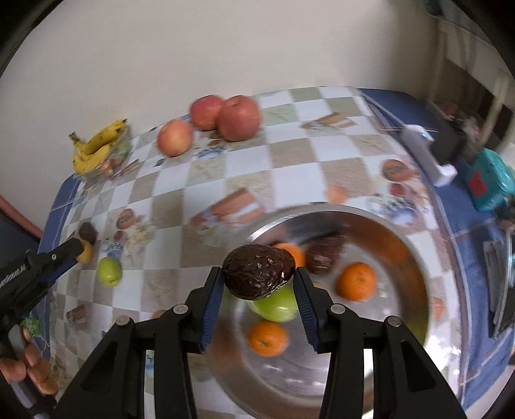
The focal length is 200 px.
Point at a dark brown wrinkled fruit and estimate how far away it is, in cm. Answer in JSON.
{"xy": [254, 271], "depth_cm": 11.1}
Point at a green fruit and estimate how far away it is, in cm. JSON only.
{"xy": [109, 269], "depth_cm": 22.8}
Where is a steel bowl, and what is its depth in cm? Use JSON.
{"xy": [285, 386], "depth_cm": 15.2}
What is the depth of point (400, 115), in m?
0.292
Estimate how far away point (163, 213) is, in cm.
28.5
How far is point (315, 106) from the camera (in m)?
0.334
